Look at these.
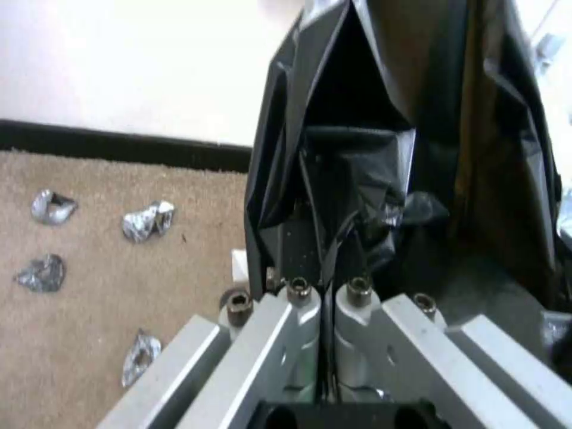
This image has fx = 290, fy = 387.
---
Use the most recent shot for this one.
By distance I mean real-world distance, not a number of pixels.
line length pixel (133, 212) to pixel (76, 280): 0.13m
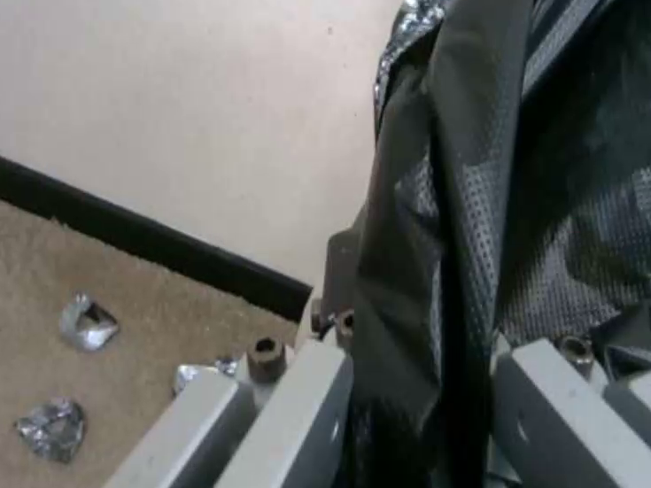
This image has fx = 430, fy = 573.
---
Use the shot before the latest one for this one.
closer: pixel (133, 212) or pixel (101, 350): pixel (101, 350)
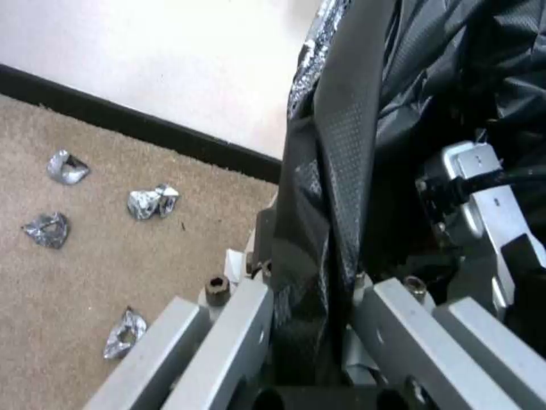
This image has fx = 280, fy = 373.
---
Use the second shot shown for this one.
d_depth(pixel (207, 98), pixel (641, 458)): 0.44m
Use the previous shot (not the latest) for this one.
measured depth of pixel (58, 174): 0.59m
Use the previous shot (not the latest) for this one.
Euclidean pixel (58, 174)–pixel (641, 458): 0.66m
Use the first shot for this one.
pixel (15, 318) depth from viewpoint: 0.42m
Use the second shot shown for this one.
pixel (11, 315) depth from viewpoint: 0.53m
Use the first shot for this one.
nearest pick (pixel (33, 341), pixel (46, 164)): pixel (33, 341)
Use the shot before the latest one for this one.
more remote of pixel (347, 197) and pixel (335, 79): pixel (347, 197)
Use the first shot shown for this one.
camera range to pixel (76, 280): 0.46m
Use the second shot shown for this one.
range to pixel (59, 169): 0.58m
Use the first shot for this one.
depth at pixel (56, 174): 0.55m
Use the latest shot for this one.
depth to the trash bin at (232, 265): 0.53m
